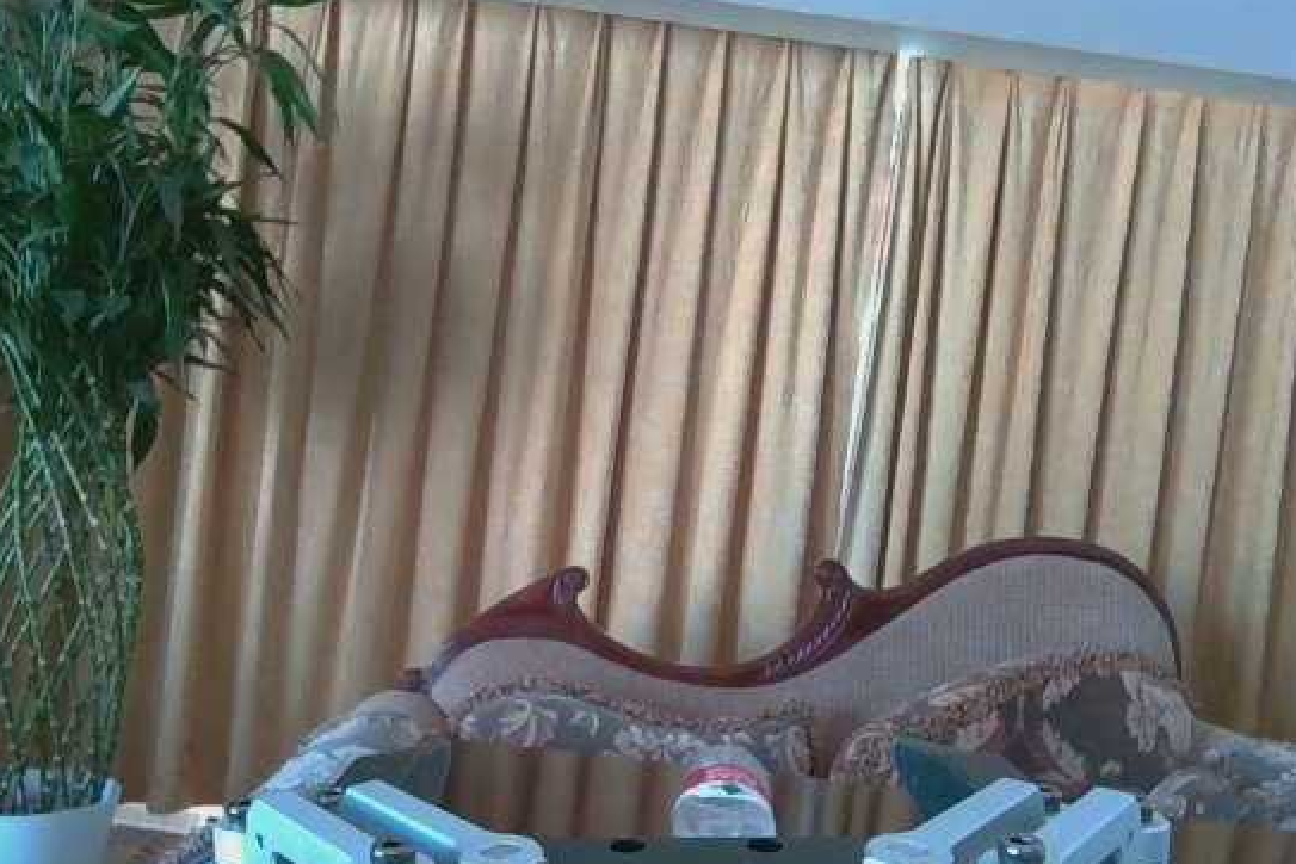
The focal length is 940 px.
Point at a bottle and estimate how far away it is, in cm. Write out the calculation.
Position in the image: (726, 795)
Edge pixels: (681, 791), (769, 791)
Size in pixels = 769 − 681 = 88 px
Actual size ≈ 5.7 cm
Distance from the camera = focal length × actual size ÷ size in pixels = 940 × 5.7 ÷ 88 = 60.9 cm
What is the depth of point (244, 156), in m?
2.48
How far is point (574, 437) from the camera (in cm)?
256.3
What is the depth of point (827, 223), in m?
2.54
